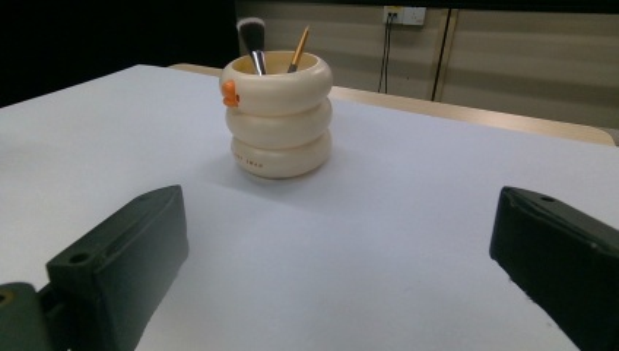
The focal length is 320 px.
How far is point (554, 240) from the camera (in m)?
0.07
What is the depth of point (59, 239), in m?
0.25
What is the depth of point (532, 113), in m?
1.32
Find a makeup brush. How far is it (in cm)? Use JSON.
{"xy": [250, 25], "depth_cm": 29.7}
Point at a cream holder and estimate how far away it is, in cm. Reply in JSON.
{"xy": [278, 111], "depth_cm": 26.2}
